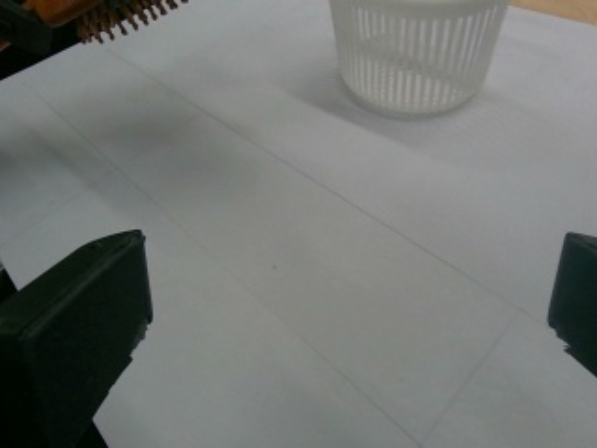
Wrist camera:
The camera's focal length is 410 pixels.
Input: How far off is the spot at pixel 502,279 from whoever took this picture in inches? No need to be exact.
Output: 9
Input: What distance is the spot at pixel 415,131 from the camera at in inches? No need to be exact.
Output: 13
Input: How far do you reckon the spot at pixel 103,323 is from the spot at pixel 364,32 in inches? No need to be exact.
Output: 11
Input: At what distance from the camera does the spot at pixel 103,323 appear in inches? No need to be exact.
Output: 3
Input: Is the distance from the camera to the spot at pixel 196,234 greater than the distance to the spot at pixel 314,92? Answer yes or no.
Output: no
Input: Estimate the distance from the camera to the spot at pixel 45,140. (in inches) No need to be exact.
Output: 16
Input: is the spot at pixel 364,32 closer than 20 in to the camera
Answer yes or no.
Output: yes
